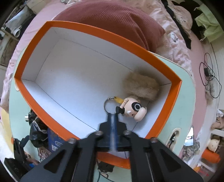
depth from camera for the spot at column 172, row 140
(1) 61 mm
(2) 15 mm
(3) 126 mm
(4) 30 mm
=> (3) 126 mm
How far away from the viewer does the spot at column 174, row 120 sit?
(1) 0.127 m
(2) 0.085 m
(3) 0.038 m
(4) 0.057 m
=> (1) 0.127 m
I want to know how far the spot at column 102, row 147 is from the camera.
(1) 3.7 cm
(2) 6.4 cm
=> (2) 6.4 cm
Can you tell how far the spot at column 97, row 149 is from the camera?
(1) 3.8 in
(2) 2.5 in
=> (2) 2.5 in
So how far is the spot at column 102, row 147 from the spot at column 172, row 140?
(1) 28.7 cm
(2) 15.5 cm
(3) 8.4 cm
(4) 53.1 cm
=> (2) 15.5 cm
